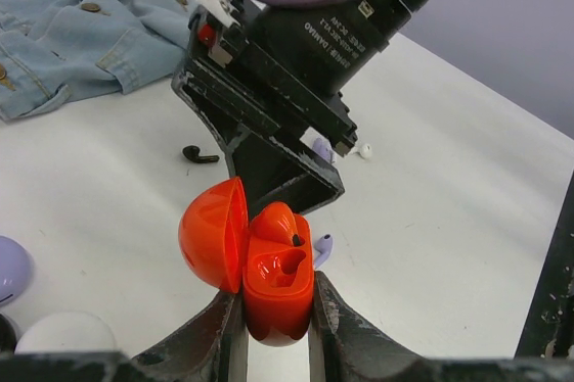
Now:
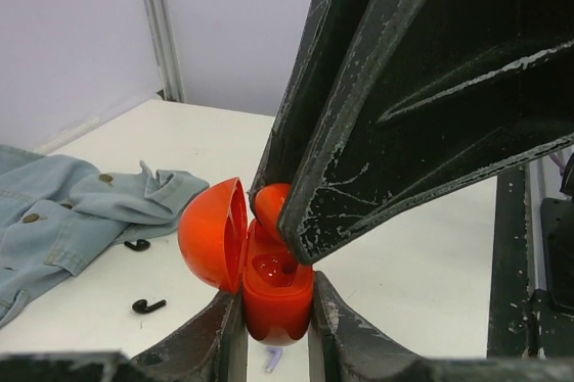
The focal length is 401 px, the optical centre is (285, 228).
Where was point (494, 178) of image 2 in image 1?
[568, 170]
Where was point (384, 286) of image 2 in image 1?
[440, 230]
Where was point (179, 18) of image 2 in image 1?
out of view
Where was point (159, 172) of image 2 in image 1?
hidden
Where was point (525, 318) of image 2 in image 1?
[560, 312]
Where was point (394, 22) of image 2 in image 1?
moved
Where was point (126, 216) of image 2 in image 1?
hidden
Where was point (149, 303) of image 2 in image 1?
[201, 154]
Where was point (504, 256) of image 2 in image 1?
[557, 249]
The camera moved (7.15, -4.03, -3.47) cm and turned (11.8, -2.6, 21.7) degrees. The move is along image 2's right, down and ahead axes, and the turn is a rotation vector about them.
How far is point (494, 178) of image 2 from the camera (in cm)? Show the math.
Same point in image 1: (568, 170)
Lens distortion: small
Without the rotation = (568, 170) rotated by (-11.8, 2.6, -21.7) degrees = (559, 147)
Disparity in x = 559 - 494 = 65 px
Pixels from centre = 559 - 285 = 274 px
Depth = (focal length * move right - pixels from centre * move ahead) / disparity = (401 * 7.15 - 274 * (-3.47)) / 65 = (2867.15 - (-950.78)) / 65 = 3817.93 / 65 = 58.7 cm
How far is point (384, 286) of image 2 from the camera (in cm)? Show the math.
Same point in image 1: (440, 230)
Lens distortion: small
Without the rotation = (440, 230) rotated by (-11.8, 2.6, -21.7) degrees = (467, 249)
Disparity in x = 467 - 384 = 83 px
Pixels from centre = 467 - 285 = 182 px
Depth = (focal length * move right - pixels from centre * move ahead) / disparity = (401 * 7.15 - 182 * (-3.47)) / 83 = (2867.15 - (-631.54)) / 83 = 3498.69 / 83 = 42.2 cm
